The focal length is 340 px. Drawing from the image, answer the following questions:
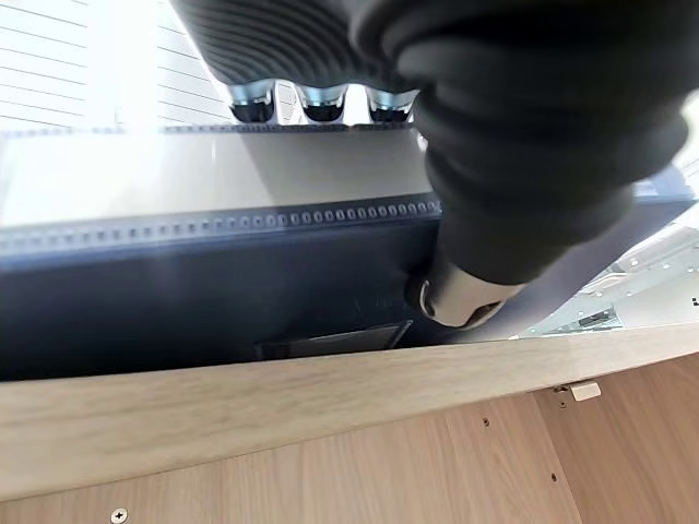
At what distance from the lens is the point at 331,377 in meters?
0.103

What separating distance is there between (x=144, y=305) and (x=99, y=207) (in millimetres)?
30

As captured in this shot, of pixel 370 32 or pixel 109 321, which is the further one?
pixel 109 321

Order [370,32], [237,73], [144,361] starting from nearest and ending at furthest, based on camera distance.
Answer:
[370,32]
[237,73]
[144,361]

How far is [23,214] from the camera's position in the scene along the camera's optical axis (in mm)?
69

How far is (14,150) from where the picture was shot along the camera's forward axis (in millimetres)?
75

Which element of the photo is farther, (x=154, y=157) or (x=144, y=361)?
(x=144, y=361)

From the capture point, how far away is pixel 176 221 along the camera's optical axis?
7.6cm

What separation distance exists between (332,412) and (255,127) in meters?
0.082

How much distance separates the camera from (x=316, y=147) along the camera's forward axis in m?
0.092

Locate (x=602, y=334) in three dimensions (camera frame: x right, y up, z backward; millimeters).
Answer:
(108, -24, -153)

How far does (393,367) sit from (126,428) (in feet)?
0.240

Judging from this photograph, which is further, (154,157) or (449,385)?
(449,385)

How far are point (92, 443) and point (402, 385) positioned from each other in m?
0.081

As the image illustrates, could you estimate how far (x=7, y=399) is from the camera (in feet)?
0.241

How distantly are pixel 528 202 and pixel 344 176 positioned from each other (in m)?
0.045

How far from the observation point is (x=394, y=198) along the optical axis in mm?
91

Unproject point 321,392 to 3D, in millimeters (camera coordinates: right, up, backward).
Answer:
(-11, -32, -100)

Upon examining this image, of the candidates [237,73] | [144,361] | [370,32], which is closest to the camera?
[370,32]

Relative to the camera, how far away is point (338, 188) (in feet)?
0.288

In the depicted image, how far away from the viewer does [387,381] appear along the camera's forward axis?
0.107 meters

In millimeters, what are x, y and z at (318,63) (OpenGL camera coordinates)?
(-9, 52, -81)

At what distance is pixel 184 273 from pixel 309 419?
5.1 cm
